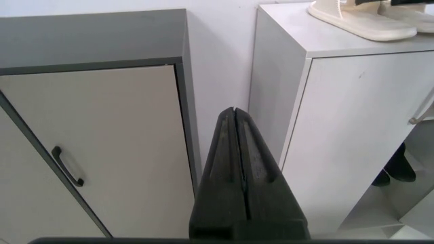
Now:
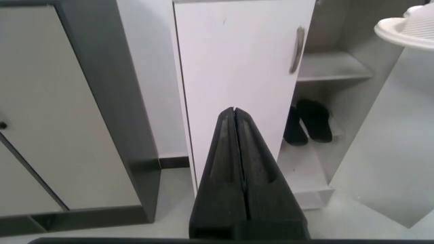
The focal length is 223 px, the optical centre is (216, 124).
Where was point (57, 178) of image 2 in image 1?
[139, 178]
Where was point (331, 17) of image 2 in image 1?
hidden
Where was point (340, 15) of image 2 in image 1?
hidden
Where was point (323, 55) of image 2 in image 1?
hidden
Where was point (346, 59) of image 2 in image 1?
hidden
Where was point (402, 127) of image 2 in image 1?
out of view
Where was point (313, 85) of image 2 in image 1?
hidden
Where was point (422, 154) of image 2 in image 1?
out of view
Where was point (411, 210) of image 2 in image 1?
out of view
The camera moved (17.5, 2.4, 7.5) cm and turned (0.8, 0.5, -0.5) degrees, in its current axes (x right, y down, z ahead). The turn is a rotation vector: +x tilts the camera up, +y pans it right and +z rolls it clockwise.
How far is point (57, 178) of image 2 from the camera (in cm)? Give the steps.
In image 1: (139, 178)
Lens distortion: small
With the camera's turn undone = (139, 178) rotated by (-0.8, -0.5, 0.5) degrees = (136, 181)
Disparity in x = 136 - 57 = 79 px
Pixels from centre = 136 - 216 = -80 px
Depth = (focal length * move right - pixels from centre * move ahead) / disparity = (223 * 17.5 - (-80) * 7.5) / 79 = (3902.5 - (-600)) / 79 = 4502.5 / 79 = 57.0 cm
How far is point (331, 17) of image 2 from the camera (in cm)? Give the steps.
In image 1: hidden, so can't triangulate
Depth: about 59.8 cm
